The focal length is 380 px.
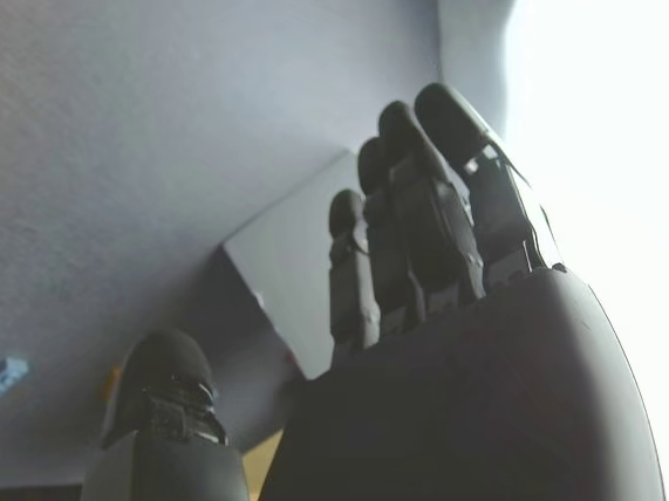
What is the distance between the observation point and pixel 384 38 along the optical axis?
0.991 feet

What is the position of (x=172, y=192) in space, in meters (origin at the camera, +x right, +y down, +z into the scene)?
(-0.115, -0.041, 0.292)

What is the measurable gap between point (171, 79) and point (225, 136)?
2.03 inches

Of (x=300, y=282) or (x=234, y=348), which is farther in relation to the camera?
(x=234, y=348)

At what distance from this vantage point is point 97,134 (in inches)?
9.45

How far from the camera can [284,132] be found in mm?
308

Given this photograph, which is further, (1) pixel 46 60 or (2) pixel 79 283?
(2) pixel 79 283

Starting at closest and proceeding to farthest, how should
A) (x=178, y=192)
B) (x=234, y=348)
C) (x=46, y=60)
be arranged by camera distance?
(x=46, y=60) < (x=178, y=192) < (x=234, y=348)

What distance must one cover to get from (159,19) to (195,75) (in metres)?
0.04

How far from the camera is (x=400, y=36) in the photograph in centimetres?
30.8

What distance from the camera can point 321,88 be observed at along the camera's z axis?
0.30 meters

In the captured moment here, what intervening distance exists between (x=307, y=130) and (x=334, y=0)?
0.299 ft

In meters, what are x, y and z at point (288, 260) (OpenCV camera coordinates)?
(-0.036, 0.008, 0.315)

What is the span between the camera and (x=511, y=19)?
240 millimetres

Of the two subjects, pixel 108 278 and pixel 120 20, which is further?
pixel 108 278

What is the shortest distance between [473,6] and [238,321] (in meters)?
0.36

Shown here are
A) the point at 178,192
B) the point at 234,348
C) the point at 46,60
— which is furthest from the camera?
the point at 234,348

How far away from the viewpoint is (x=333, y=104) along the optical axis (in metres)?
0.32

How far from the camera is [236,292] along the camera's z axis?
404 millimetres

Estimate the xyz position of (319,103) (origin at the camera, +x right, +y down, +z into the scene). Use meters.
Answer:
(-0.011, -0.114, 0.308)

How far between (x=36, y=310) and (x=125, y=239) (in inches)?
3.21

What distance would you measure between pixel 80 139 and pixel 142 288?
0.14m

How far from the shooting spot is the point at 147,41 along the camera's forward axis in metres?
0.22
